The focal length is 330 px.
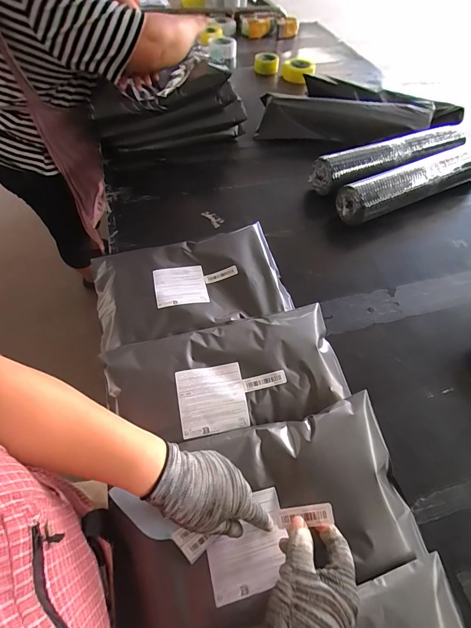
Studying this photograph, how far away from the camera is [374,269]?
795 mm

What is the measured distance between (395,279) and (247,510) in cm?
62.9

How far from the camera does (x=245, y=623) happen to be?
360 mm

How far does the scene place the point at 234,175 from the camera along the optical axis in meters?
1.080

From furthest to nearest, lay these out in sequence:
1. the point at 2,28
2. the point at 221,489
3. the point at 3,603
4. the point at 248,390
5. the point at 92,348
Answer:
the point at 92,348, the point at 2,28, the point at 248,390, the point at 221,489, the point at 3,603

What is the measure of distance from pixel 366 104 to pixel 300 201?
1.403 feet

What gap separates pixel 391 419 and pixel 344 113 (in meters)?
0.972

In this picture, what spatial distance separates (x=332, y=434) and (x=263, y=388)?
0.119 metres

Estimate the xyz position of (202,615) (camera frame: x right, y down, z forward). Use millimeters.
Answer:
(-37, 336, 366)

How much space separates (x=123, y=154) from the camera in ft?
3.321

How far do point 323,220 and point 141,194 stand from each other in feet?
1.655

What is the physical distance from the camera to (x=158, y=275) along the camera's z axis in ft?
2.202

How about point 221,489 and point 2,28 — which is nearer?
point 221,489

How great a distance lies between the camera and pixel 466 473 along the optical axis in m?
0.533

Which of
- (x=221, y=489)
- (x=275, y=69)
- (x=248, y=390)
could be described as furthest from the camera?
(x=275, y=69)

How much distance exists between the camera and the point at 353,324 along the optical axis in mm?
688

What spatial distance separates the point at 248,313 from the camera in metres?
0.641

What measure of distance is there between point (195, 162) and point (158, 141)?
127 mm

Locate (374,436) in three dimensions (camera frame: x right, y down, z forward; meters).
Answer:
(0.195, 0.171, 0.460)

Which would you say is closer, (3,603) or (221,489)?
(3,603)

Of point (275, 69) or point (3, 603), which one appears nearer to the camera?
point (3, 603)

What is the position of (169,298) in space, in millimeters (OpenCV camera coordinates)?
(-129, -31, 642)

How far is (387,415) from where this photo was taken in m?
0.578
